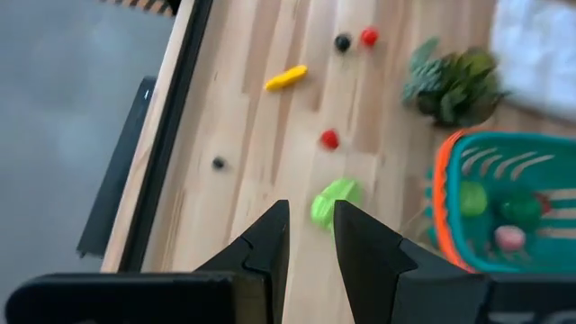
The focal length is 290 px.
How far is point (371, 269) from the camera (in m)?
0.071
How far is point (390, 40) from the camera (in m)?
0.455
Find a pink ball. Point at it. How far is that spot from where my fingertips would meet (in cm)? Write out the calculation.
Where the fingertips would meet: pixel (316, 215), depth ≈ 11.0 cm
Pink ball: pixel (510, 235), depth ≈ 38.2 cm
Ahead = object depth - fingertip depth = 38.2 - 11.0 = 27.2 cm
Right of the fingertips ≈ 28.3 cm
Down from the fingertips ≈ 7.5 cm
Distance = sqrt(ahead^2 + right^2 + down^2) = sqrt(27.2^2 + 28.3^2 + 7.5^2) = 40.0 cm
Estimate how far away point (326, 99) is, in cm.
42.1
